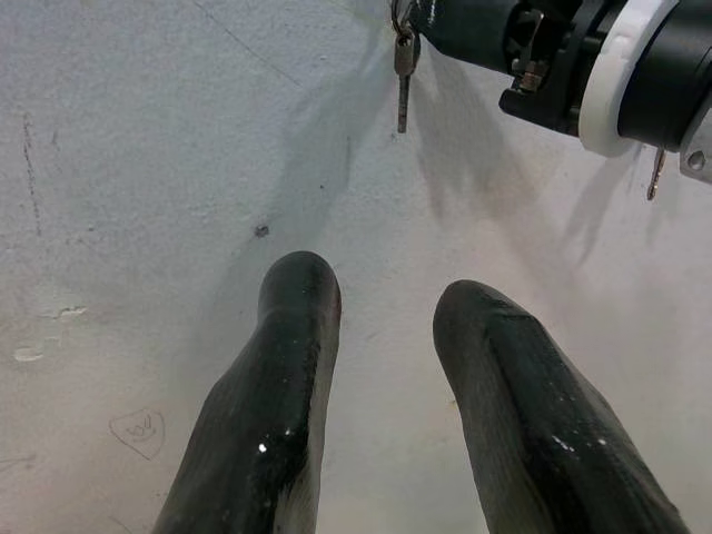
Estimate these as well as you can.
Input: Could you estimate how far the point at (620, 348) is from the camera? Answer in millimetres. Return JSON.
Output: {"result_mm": 453}
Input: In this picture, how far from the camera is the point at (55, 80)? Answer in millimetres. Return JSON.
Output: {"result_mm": 197}
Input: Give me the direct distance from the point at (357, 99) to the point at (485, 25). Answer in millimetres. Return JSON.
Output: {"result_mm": 93}
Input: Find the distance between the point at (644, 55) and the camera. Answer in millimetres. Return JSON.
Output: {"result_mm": 142}
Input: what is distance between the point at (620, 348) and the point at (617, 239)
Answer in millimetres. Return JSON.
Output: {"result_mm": 130}
